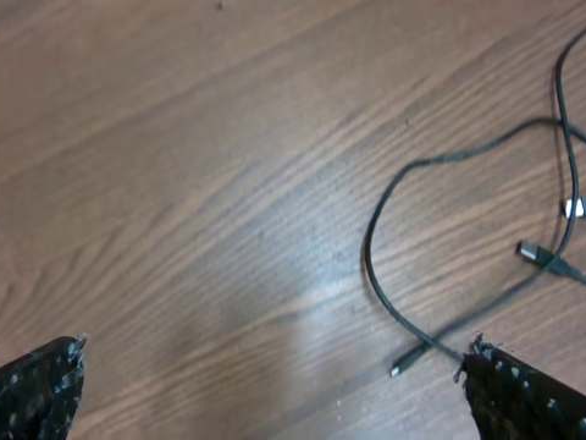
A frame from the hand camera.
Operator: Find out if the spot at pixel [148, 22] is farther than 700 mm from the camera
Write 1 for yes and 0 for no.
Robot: 0
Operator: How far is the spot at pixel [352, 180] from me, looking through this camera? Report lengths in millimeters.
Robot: Somewhere near 339 mm.
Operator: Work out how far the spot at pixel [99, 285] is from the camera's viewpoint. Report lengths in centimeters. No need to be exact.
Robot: That's 32 cm.
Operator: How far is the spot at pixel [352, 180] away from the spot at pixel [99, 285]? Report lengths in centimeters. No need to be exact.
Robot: That's roughly 23 cm.
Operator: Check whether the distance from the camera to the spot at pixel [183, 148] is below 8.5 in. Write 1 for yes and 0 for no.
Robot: 0
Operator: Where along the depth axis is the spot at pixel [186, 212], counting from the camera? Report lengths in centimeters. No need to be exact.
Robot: Maybe 33 cm.
